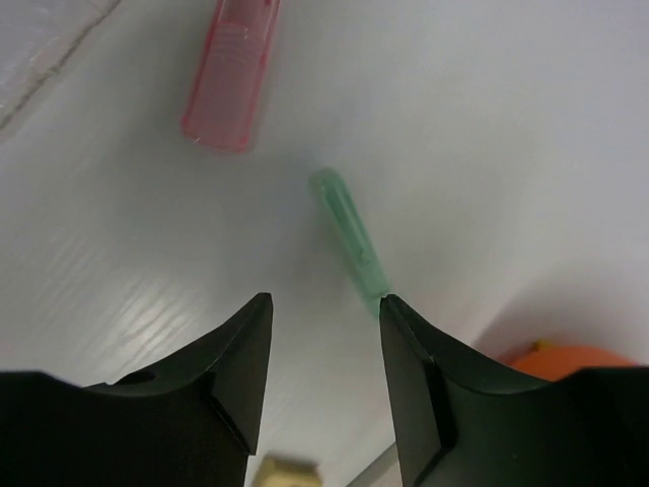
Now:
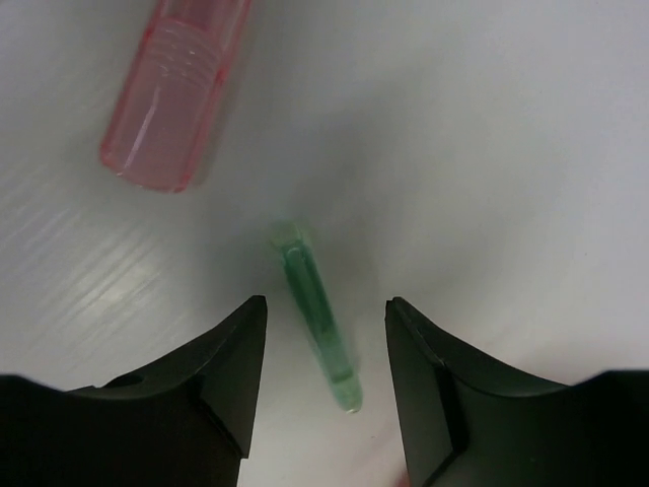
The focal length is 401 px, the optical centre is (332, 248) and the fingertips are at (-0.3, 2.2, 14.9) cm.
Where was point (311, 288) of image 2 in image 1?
[347, 216]
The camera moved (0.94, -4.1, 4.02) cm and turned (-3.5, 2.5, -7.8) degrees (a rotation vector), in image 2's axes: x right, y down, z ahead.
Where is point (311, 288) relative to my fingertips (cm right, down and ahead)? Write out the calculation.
In image 1: (347, 216)
Lens distortion: small
With the camera's turn undone = (347, 216) rotated by (3.5, -2.5, 7.8) degrees = (335, 192)
Parallax in y = 192 − 288 = -96 px
Pixels from centre = 192 − 248 = -56 px
Depth = (focal length × move down − pixels from centre × move ahead) / parallax = (401 × (-4.1) − (-56) × 4.02) / (-96) = (-1644.1 − (-225.12)) / (-96) = -1418.98 / (-96) = 14.8 cm
Right of the camera = (x − centre x) × depth / focal length = (311 − 332) × 14.8 / 401 = -0.8 cm
Down from the camera = (y − centre y) × depth / focal length = (288 − 248) × 14.8 / 401 = 1.5 cm
From the fingertips = (right, down, depth) − fingertips = (-0.8, 1.5, 14.8) − (-0.3, 2.2, 14.9) = (-0.5, -0.7, -0.1) cm
Would closing now pinch that exact spot? yes
